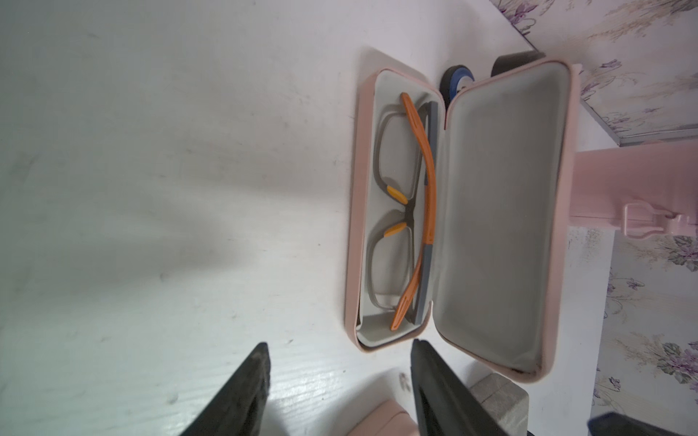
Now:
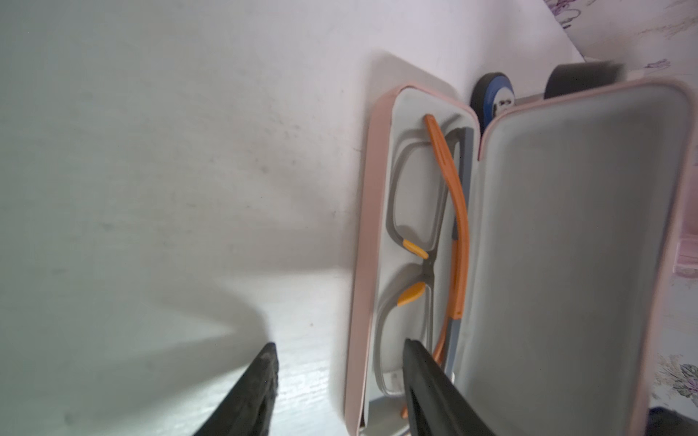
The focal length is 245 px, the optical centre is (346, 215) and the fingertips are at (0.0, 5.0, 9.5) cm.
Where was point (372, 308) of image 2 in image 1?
[363, 235]
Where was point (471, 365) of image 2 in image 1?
[445, 294]
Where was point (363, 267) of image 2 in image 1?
[356, 204]
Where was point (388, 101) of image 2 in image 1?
[371, 79]
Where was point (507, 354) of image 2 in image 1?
[469, 276]
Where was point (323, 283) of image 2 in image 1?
[327, 215]
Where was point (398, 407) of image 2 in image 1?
[388, 323]
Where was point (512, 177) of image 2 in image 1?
[469, 140]
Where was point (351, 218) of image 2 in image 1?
[347, 167]
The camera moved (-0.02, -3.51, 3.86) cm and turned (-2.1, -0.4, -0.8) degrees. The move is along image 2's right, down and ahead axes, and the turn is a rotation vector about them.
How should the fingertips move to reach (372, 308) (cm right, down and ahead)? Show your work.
Match in image 1: (363, 235)
Lens distortion: small
With the camera's turn undone = (363, 235) rotated by (2.1, 0.4, 0.8) degrees = (364, 226)
Shift in y = 226 - 308 = -82 px
Pixels from centre = 226 - 215 = 11 px
Depth = (focal length * move down - pixels from centre * move ahead) / shift = (245 * (-3.51) - 11 * 3.86) / (-82) = (-859.95 - 42.46) / (-82) = -902.41 / (-82) = 11.0 cm
Right of the camera ≈ 1.2 cm
Down from the camera ≈ 3.9 cm
From the fingertips = (right, down, depth) - fingertips = (1.2, 3.9, 11.0) - (0.0, 5.0, 9.5) = (1.2, -1.1, 1.5) cm
Would the fingertips close on that exact spot? no
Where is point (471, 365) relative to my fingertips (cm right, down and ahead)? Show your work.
Match in image 1: (445, 294)
Lens distortion: small
With the camera's turn undone = (445, 294) rotated by (2.1, 0.4, 0.8) degrees = (445, 286)
Shift in y = 286 - 365 = -79 px
Pixels from centre = 286 - 215 = 71 px
Depth = (focal length * move down - pixels from centre * move ahead) / shift = (245 * (-3.51) - 71 * 3.86) / (-79) = (-859.95 - 274.06) / (-79) = -1134.01 / (-79) = 14.4 cm
Right of the camera ≈ 7.4 cm
Down from the camera ≈ 8.4 cm
From the fingertips = (right, down, depth) - fingertips = (7.4, 8.4, 14.4) - (0.0, 5.0, 9.5) = (7.4, 3.4, 4.9) cm
Would the fingertips close on that exact spot? no
